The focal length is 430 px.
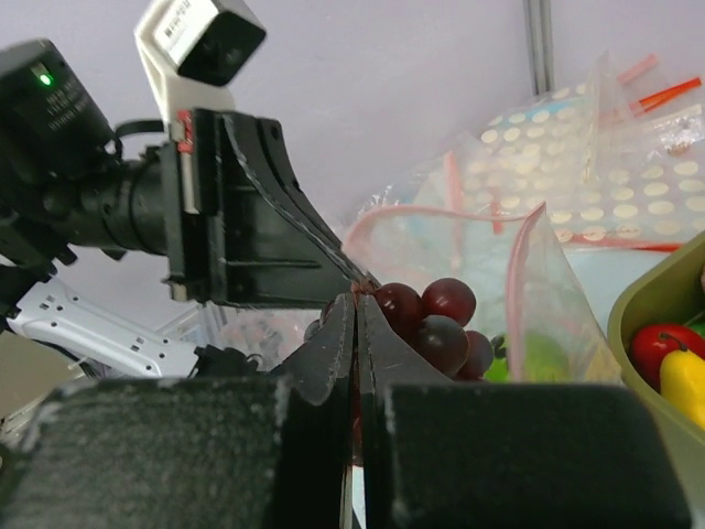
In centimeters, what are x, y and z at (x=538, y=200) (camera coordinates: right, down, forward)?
(26.2, -6.4, 66.7)

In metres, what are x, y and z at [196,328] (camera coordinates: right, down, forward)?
(-0.302, 0.153, 0.746)

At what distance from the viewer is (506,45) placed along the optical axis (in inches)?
30.89

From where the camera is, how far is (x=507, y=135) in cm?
77.3

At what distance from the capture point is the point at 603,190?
638mm

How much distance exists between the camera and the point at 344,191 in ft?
2.644

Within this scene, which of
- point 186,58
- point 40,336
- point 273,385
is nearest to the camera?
point 273,385

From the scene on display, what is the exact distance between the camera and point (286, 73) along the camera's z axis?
656 mm

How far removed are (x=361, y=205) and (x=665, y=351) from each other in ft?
1.886

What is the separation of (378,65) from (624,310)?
535 millimetres

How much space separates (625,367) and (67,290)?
1.815 feet

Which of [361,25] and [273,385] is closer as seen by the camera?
[273,385]

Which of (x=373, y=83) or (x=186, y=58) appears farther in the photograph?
(x=373, y=83)

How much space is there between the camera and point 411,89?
75.5 cm

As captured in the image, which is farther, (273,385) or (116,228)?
(116,228)

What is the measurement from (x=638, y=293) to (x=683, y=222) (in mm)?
286

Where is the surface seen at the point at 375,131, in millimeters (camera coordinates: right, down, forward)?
(13, -195, 768)

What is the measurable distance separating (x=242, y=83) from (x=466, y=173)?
390 mm

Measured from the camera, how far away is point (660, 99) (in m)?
0.651

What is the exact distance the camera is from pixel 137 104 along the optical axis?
0.591m

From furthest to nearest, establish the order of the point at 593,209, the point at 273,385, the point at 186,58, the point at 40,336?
1. the point at 593,209
2. the point at 40,336
3. the point at 186,58
4. the point at 273,385

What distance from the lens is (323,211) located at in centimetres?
80.8

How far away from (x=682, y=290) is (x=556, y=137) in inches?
15.89
